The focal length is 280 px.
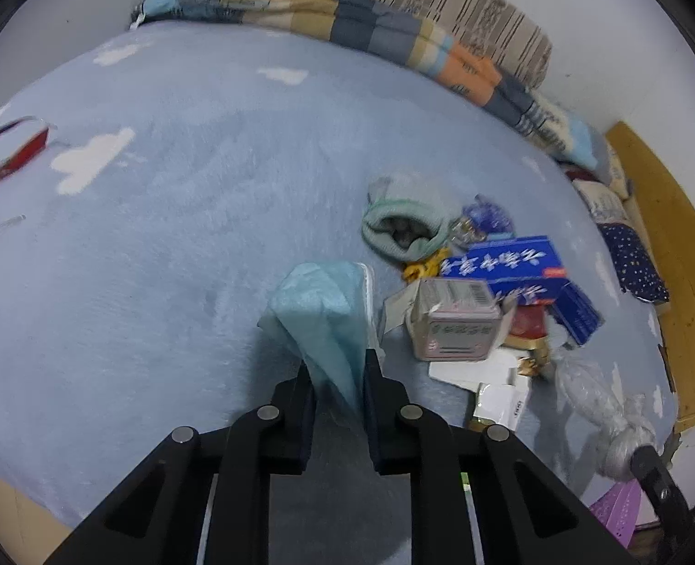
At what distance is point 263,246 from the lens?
0.524 ft

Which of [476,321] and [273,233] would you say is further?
[273,233]

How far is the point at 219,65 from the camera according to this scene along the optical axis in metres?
0.276

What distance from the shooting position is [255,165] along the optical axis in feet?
0.627

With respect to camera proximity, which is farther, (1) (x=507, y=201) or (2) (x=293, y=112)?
(1) (x=507, y=201)

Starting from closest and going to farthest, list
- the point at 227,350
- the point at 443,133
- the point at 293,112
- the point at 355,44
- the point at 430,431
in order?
the point at 430,431
the point at 227,350
the point at 293,112
the point at 443,133
the point at 355,44

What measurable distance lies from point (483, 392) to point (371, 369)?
0.318 ft

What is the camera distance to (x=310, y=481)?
10.7 centimetres

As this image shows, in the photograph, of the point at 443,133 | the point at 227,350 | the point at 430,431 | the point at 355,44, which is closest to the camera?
the point at 430,431

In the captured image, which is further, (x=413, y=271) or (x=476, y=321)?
(x=413, y=271)

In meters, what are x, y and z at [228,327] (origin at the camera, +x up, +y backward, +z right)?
(-0.022, -0.130, -0.059)

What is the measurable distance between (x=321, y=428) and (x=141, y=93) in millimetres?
369

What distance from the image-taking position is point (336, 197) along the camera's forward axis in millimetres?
201

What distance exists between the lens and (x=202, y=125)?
0.650 feet

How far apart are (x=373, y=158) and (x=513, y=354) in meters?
0.204

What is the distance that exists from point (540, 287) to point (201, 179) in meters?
0.244

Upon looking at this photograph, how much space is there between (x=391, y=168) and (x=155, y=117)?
0.774ft

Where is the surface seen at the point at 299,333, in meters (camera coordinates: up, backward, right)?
(-0.016, -0.090, -0.016)

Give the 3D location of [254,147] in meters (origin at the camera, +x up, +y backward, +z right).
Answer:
(0.110, -0.202, -0.075)

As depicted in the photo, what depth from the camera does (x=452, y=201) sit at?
7.94 inches

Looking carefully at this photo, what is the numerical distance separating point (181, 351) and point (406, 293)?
13.0 cm

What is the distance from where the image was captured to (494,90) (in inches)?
22.00

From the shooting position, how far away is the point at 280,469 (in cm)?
6.4
